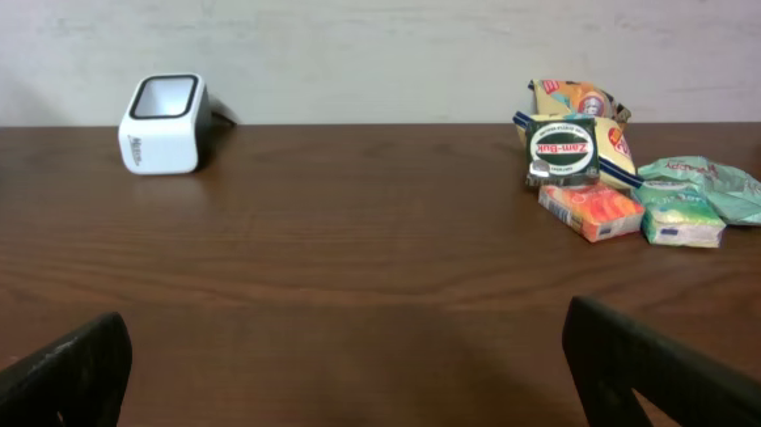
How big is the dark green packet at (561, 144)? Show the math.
Actual size ≈ 6.7 cm
Endpoints: (560, 119), (563, 185)
Size in the image = √((563 − 560)² + (185 − 119)²) = 66 px
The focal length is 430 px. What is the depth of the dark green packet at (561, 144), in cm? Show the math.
Distance = focal length × actual size ÷ size in the image = 430 × 6.7 ÷ 66 = 43.7 cm
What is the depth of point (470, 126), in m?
0.604
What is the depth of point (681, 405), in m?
0.063
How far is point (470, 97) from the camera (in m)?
0.588
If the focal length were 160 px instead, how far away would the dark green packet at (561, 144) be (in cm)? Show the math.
Distance = focal length × actual size ÷ size in the image = 160 × 6.7 ÷ 66 = 16.2 cm
